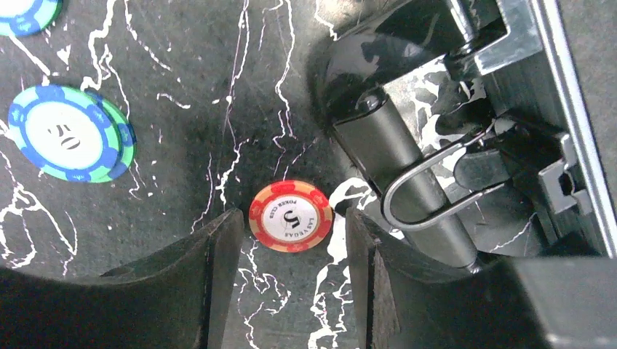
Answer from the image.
From the camera's point of view, which is nearer: the spot at (431, 219) or the spot at (584, 206)? -> The spot at (584, 206).
Depth-wise, which is further back, the spot at (466, 27) or the spot at (145, 154)? -> The spot at (145, 154).
Depth-wise, the spot at (446, 241) or the spot at (70, 94): which comes first? -> The spot at (70, 94).
Not the pixel distance, the real one: how far is the spot at (70, 94) from the black handle seen at (385, 153)? Roughly is fine. -> 12 centimetres.
Do you think the spot at (319, 268) or the black handle seen at (385, 153) is closer to the camera? -> The black handle seen at (385, 153).
Find the distance between the spot at (319, 268) and the spot at (466, 27). Roughly is fine. -> 13 centimetres.
